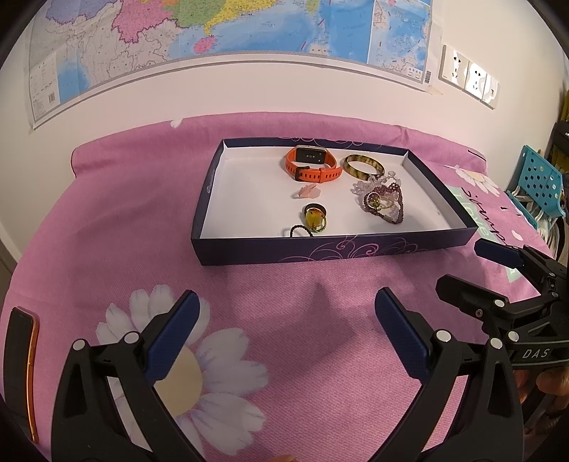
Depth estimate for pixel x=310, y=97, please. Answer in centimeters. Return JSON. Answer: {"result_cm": 33.0}
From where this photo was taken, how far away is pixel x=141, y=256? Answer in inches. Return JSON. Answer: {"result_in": 6.6}
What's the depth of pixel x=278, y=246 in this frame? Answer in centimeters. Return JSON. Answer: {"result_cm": 16.0}
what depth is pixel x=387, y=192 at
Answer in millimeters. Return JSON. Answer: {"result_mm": 233}
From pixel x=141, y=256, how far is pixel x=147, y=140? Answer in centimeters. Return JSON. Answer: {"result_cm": 25.8}
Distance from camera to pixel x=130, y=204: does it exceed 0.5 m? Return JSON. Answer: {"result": false}
